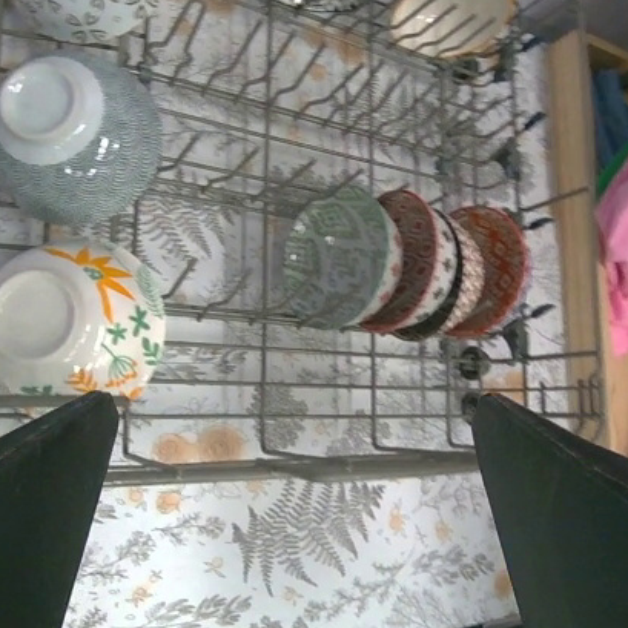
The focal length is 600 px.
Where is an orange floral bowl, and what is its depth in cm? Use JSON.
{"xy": [69, 315], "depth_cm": 33.2}
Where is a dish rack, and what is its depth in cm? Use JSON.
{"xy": [312, 103], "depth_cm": 58.1}
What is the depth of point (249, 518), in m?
0.499
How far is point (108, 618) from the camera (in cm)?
43.5
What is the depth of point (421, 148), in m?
0.641
